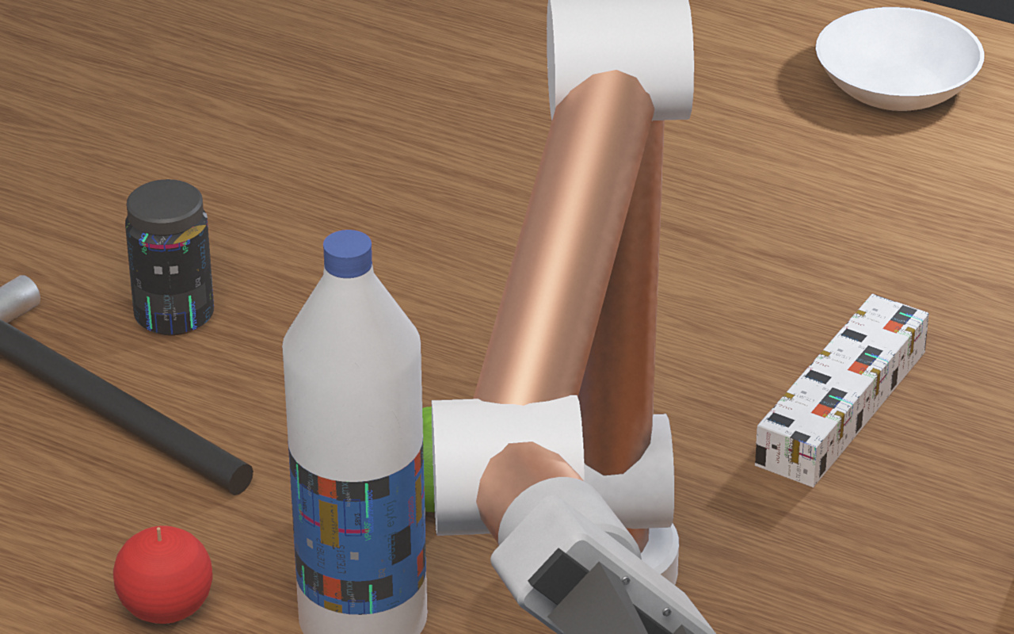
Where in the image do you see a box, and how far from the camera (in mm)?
(841,390), 2191 mm

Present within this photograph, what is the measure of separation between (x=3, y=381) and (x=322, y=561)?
402 mm

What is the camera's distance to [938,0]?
13.812 feet

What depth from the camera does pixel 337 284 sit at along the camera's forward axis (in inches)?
73.65

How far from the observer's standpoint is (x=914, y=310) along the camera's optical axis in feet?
7.443

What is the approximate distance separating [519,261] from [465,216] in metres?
0.694

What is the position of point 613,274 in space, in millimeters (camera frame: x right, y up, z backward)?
(67, 27, -1889)

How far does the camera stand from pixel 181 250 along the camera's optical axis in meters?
2.258

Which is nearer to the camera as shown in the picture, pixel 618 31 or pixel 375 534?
pixel 618 31

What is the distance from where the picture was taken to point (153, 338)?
7.566 ft

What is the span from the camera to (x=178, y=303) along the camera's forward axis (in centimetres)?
228.5

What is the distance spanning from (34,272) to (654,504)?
0.623 metres

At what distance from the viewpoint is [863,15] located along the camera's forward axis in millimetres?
2616

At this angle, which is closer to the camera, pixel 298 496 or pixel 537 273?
pixel 537 273

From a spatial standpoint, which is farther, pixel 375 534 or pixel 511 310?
pixel 375 534

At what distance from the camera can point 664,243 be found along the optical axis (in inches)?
94.69

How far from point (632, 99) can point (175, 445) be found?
54.6 cm

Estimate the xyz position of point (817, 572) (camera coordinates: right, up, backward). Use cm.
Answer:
(21.6, -17.8, -208.9)

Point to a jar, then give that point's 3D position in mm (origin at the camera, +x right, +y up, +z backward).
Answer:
[169,257], at (-254, 45, -2258)
